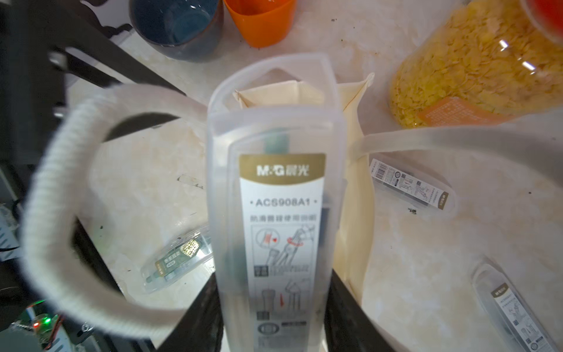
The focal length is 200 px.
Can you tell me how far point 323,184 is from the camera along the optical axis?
0.061 m

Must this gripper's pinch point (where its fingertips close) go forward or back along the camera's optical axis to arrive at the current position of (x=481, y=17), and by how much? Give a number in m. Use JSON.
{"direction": "forward", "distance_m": 0.086}

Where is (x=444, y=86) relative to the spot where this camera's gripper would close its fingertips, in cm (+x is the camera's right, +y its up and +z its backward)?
(18.4, 13.6, -11.9)

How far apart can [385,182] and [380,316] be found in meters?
0.176

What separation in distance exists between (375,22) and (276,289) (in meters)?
0.429

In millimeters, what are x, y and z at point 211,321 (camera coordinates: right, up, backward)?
(-24, -53, -75)

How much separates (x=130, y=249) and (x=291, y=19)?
1.409 feet

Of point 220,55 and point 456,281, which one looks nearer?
point 456,281

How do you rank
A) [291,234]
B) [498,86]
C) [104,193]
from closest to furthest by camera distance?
[291,234] < [498,86] < [104,193]

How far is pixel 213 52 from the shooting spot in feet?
1.163

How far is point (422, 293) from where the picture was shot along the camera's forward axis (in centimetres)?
28.0

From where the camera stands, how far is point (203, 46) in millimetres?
304

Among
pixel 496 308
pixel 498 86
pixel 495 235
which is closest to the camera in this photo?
pixel 498 86

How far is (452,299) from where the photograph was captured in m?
0.276

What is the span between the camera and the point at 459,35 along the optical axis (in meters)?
0.198

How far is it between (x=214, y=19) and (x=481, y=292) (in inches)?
20.27

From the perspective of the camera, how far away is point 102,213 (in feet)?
1.070

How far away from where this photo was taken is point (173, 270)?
11.89 inches

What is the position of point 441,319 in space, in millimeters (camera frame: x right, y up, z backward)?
(232, -192, -274)

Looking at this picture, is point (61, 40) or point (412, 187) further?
point (412, 187)

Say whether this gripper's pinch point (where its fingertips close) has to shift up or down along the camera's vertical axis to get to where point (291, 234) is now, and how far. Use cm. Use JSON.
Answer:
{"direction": "up", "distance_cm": 3.1}

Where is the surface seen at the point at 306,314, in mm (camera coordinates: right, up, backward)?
(12, -53, -77)

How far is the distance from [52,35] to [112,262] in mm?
338

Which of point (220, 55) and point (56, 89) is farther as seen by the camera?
point (220, 55)

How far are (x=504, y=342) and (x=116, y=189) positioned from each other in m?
0.606

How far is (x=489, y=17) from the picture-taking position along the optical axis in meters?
0.174

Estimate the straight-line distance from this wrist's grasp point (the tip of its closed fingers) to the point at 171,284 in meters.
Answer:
0.288
